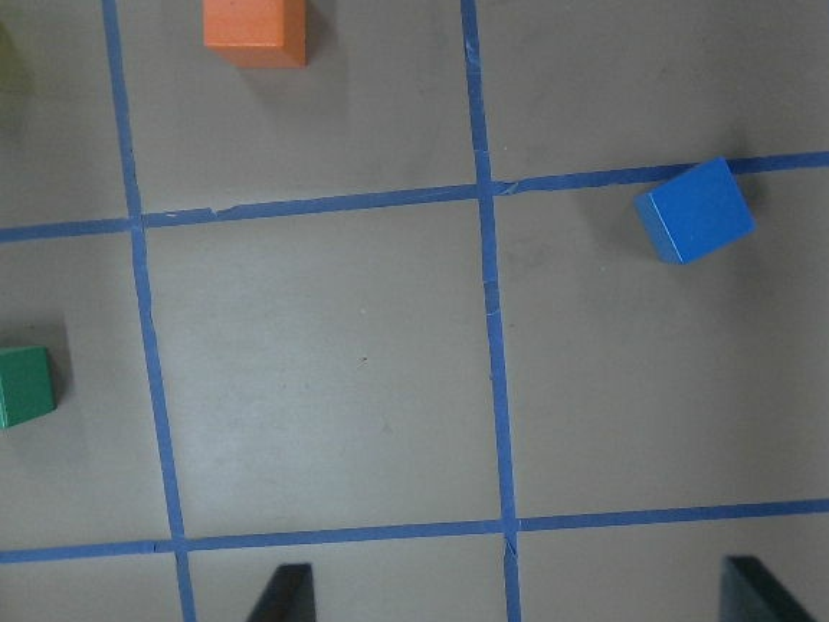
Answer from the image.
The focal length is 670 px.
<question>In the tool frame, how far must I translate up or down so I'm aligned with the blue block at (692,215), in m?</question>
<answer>up 0.101</answer>
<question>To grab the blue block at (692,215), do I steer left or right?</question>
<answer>right</answer>
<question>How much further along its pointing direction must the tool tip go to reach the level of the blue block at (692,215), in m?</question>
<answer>0.252</answer>
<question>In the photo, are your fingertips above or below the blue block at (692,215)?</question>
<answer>below</answer>
